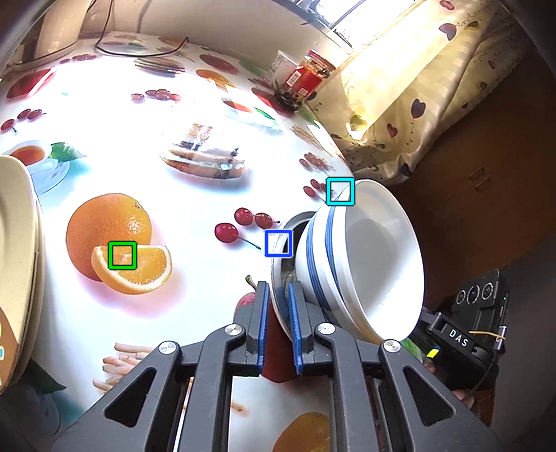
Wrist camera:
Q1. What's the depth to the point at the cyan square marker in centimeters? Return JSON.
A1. {"result_cm": 31.9}

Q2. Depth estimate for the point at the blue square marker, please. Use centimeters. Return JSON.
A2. {"result_cm": 13.7}

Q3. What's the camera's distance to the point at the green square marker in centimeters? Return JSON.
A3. {"result_cm": 10.8}

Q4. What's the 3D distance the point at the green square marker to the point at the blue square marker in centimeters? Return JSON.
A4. {"result_cm": 10.1}

